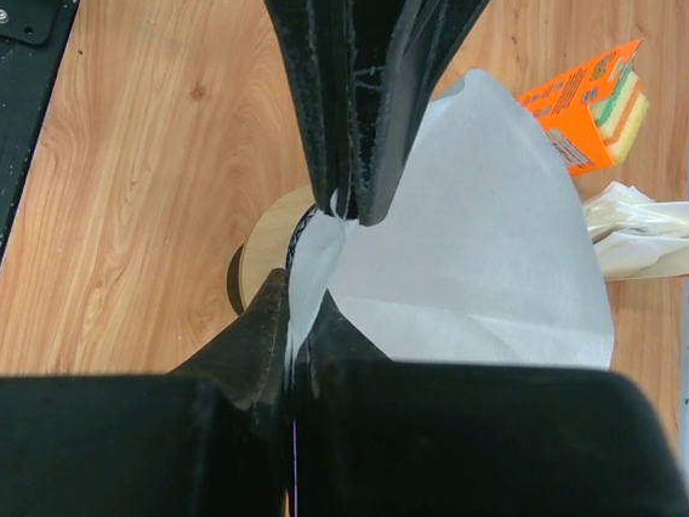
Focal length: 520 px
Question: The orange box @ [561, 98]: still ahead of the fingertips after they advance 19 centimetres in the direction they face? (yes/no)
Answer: Yes.

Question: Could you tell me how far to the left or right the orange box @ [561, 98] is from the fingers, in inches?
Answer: Right: 9.5 inches.

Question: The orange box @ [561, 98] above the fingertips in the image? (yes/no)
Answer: Yes.

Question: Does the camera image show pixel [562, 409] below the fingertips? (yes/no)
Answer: Yes.

